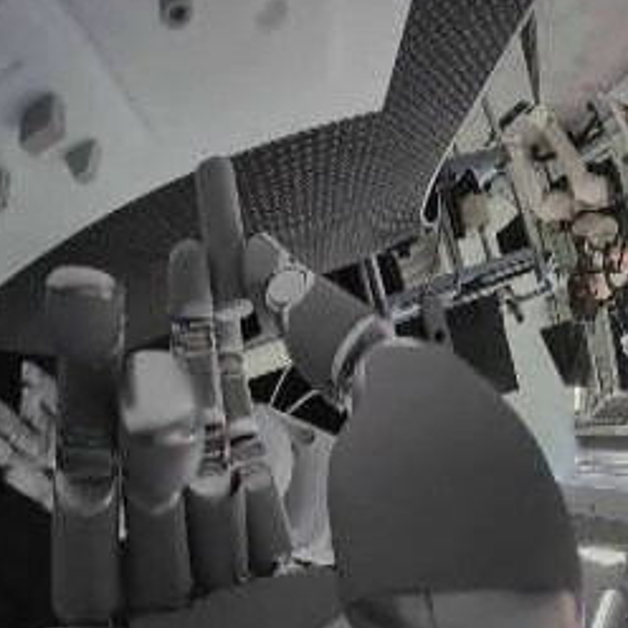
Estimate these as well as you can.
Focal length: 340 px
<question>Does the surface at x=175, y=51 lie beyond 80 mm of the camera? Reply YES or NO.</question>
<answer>YES</answer>
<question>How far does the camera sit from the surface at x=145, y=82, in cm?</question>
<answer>16 cm</answer>
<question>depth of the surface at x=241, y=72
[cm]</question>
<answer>18 cm</answer>
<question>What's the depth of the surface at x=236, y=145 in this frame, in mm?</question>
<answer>241 mm</answer>
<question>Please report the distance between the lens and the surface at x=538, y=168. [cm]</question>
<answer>224 cm</answer>
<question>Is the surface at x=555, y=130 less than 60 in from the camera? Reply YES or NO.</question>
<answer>NO</answer>
